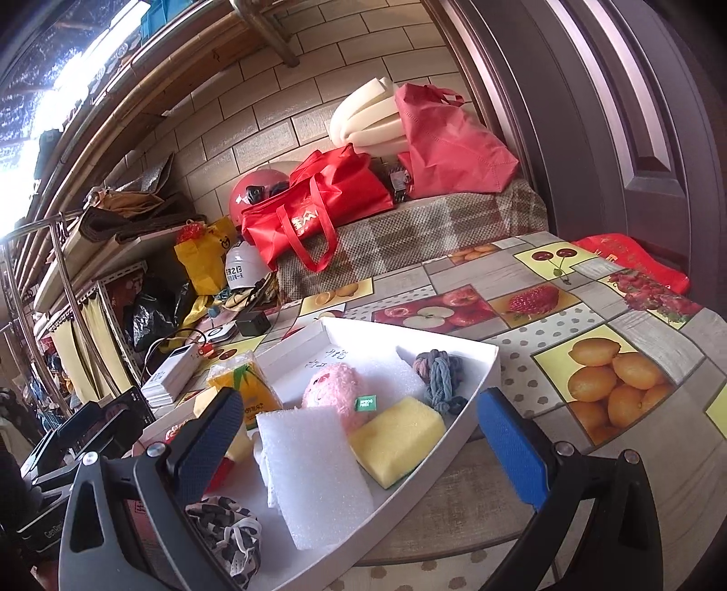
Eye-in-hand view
Q: From where this photo was taken, how far away is the spot at pixel (207, 416)? Report lengths in millimeters.
A: It's roughly 84 millimetres from the lens.
Q: How much more depth does the spot at pixel (554, 317) have than the spot at pixel (312, 393)? Report lengths in millimeters.
A: 42 millimetres farther.
Q: Quick check: how far is the spot at pixel (328, 390) from the spot at pixel (554, 317)? Report lengths in millimeters.
A: Estimated: 252 millimetres.
